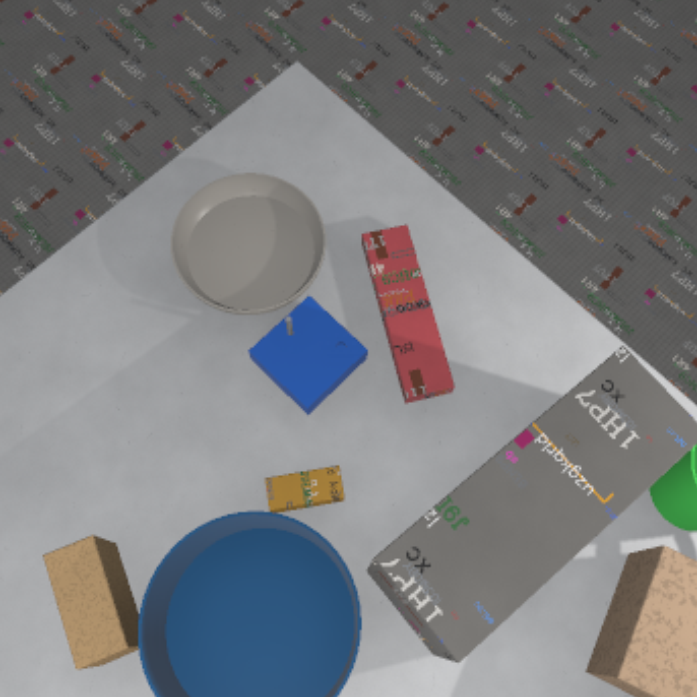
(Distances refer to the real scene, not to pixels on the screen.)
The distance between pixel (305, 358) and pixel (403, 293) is 9.9 cm.
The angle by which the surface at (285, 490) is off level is 0 degrees.
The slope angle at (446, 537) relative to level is 0 degrees.
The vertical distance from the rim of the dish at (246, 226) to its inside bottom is 2.0 cm.
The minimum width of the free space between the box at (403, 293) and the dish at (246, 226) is 3.2 cm.
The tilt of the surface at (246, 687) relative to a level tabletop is 0 degrees.
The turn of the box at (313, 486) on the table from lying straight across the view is 10 degrees.
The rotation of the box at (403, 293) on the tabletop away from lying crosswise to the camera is 77 degrees.
